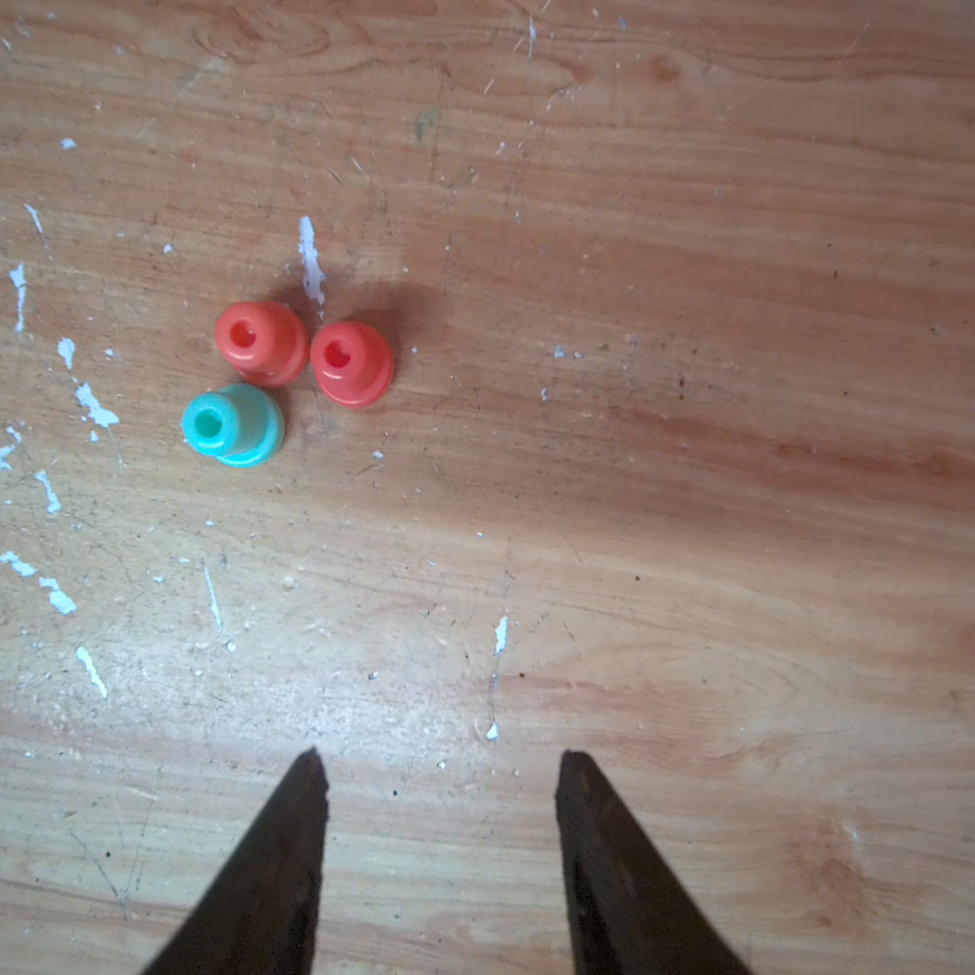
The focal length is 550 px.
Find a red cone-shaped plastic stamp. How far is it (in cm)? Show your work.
Location: (262, 342)
Endpoints: (232, 304), (296, 376)
Apparent size = √((296 − 232)² + (376 − 304)²) = 96 px
Physical size ≈ 2.9 cm
Distance from the camera = focal length × physical size / apparent size = 550 × 2.9 / 96 = 16.6 cm
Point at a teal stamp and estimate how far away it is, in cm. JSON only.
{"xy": [233, 425], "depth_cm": 16.0}
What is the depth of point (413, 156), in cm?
18.9
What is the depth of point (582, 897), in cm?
8.5
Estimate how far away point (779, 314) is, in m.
0.191
